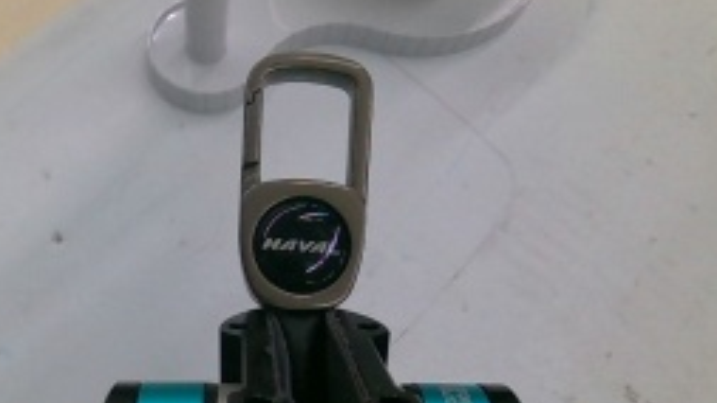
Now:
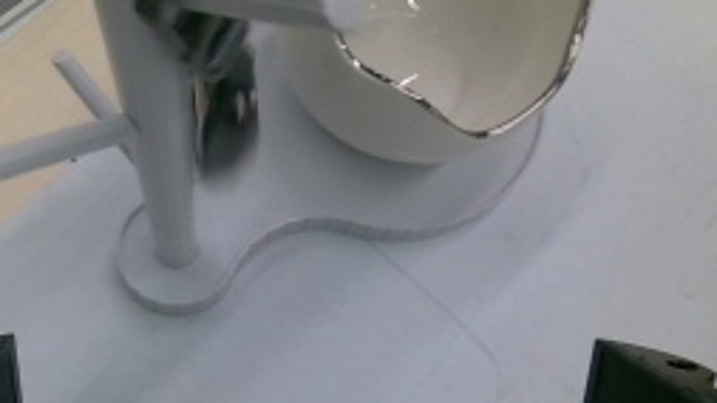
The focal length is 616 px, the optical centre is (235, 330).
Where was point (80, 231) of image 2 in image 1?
[109, 37]
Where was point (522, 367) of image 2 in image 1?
[536, 171]
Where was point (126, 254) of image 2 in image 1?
[155, 49]
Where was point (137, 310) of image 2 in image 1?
[165, 109]
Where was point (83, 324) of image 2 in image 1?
[114, 119]
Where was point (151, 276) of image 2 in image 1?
[180, 70]
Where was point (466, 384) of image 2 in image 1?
[482, 184]
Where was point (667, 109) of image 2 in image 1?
out of view
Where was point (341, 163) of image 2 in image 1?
out of view
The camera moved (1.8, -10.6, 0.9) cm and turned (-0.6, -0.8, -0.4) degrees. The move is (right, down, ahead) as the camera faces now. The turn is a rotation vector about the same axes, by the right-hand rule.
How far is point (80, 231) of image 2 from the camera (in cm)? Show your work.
Same point in image 1: (109, 37)
Lens distortion: small
With the camera's turn undone = (109, 37) rotated by (0.6, 0.8, 0.4) degrees = (119, 29)
Disparity in y = 29 - 231 = -202 px
Pixels from centre = 29 - 330 = -301 px
Depth = (focal length * move down - pixels from centre * move ahead) / disparity = (616 * (-10.6) - (-301) * 0.9) / (-202) = (-6529.6 - (-270.9)) / (-202) = -6258.7 / (-202) = 31.0 cm
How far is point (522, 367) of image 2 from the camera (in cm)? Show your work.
Same point in image 1: (536, 171)
Lens distortion: small
With the camera's turn undone = (536, 171) rotated by (0.6, 0.8, 0.4) degrees = (549, 165)
Disparity in y = 165 - 367 = -202 px
Pixels from centre = 165 - 330 = -165 px
Depth = (focal length * move down - pixels from centre * move ahead) / disparity = (616 * (-10.6) - (-165) * 0.9) / (-202) = (-6529.6 - (-148.5)) / (-202) = -6381.1 / (-202) = 31.6 cm
